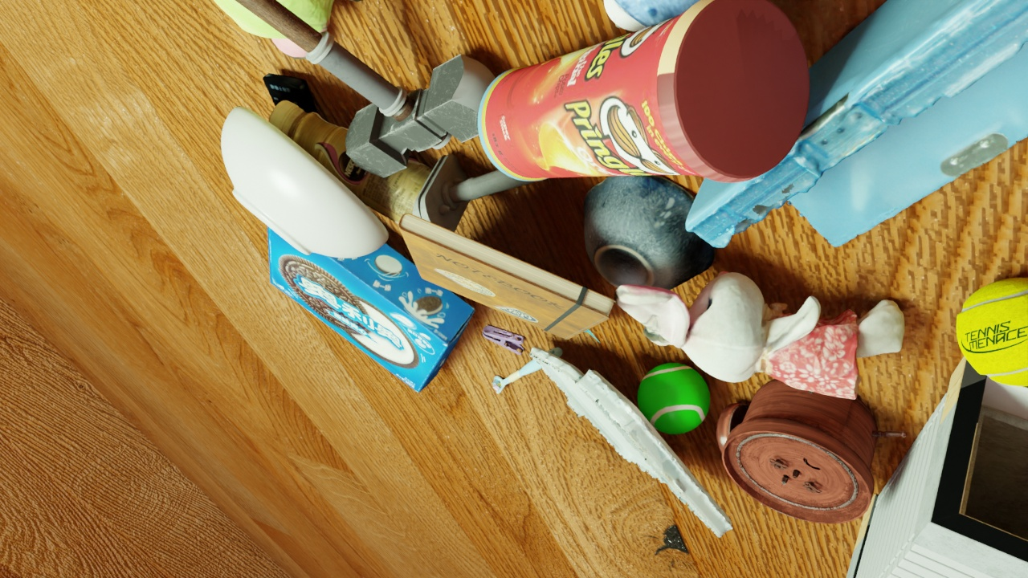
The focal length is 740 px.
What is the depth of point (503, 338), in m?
0.802
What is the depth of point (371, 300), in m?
0.816
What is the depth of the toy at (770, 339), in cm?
54.3
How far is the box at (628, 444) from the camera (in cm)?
73.3
